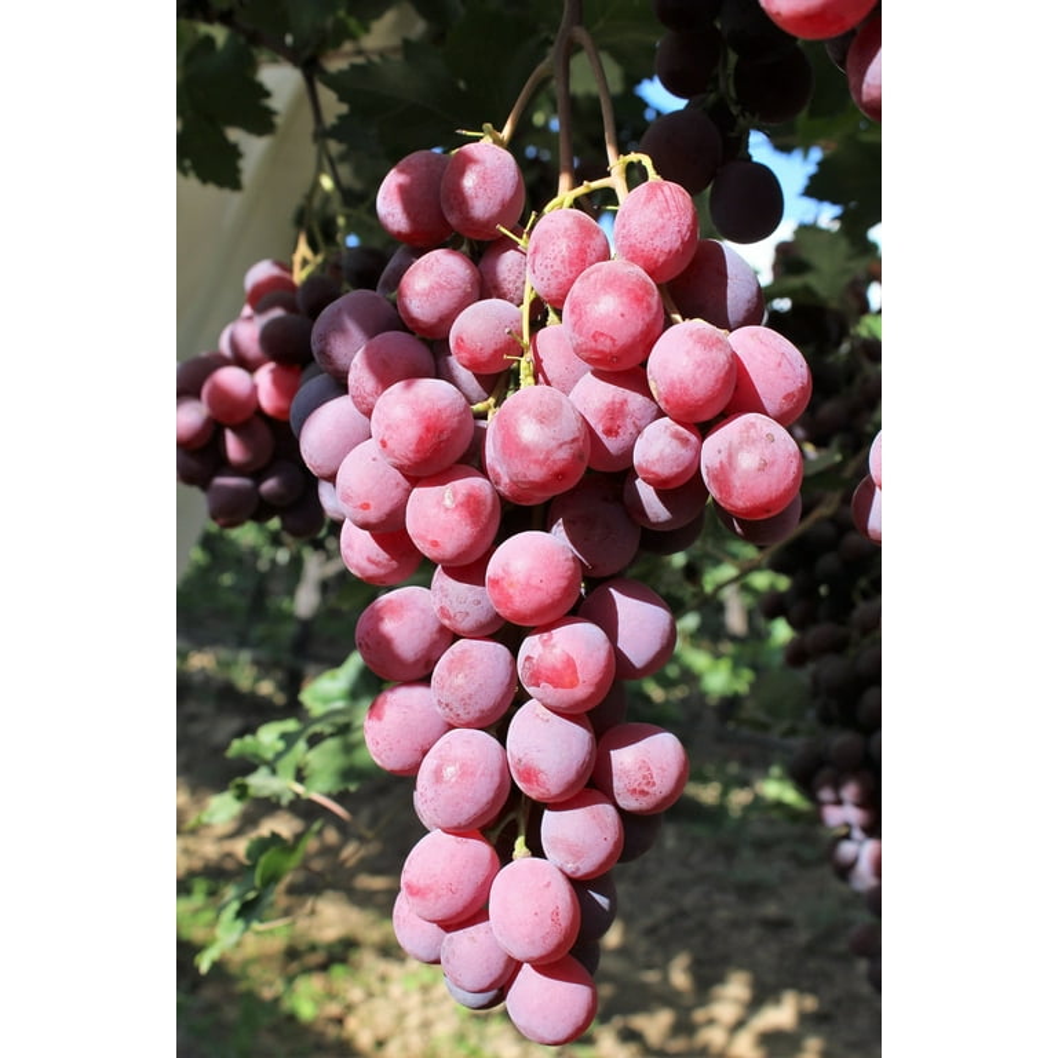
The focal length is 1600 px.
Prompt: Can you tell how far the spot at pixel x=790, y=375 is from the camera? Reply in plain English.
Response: Roughly 13.6 inches.

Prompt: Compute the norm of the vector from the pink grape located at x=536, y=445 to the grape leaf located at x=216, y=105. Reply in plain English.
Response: roughly 11.9 inches

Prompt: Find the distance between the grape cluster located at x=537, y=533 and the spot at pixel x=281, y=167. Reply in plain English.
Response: Close to 13.1 inches.

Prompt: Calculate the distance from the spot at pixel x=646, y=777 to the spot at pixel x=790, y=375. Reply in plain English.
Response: Straight line: 3.8 inches.

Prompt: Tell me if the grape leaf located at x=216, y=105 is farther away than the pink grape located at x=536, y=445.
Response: yes

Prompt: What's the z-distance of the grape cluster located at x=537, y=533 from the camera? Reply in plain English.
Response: About 14.0 inches.

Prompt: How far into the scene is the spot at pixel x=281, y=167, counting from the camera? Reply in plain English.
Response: Close to 25.1 inches.

